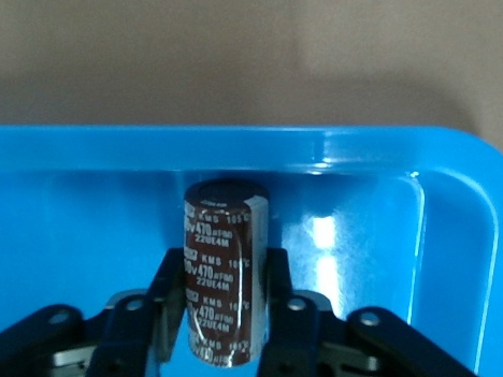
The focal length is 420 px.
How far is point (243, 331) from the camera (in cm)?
14.0
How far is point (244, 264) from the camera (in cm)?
13.8
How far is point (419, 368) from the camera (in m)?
0.091
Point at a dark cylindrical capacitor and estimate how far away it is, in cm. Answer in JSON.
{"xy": [223, 267], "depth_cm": 13.6}
